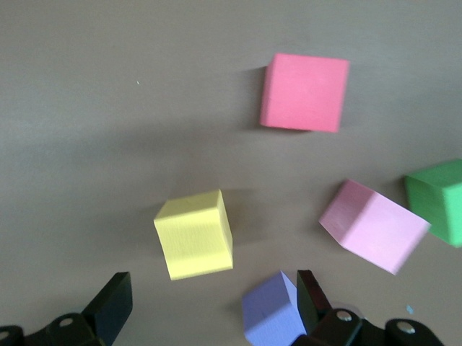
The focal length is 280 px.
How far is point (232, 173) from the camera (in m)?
0.303
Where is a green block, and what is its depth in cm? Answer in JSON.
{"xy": [437, 200], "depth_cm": 26.7}
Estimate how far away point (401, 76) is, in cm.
28.2
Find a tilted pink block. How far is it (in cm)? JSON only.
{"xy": [374, 225], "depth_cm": 25.9}
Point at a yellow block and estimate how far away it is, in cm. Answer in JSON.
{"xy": [195, 234], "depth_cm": 24.7}
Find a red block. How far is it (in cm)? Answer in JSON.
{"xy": [304, 92], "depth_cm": 23.1}
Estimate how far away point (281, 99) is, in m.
0.232
